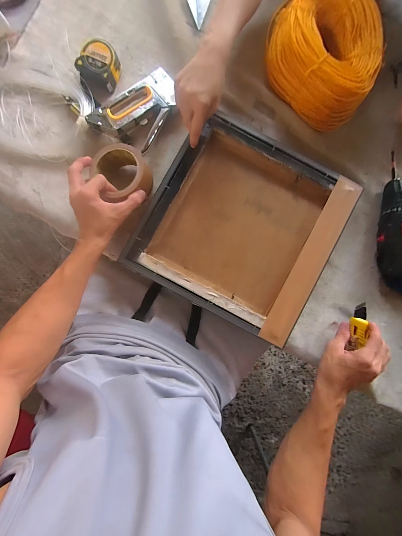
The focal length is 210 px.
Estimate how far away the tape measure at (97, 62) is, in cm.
40.1
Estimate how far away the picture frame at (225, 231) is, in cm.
39.9
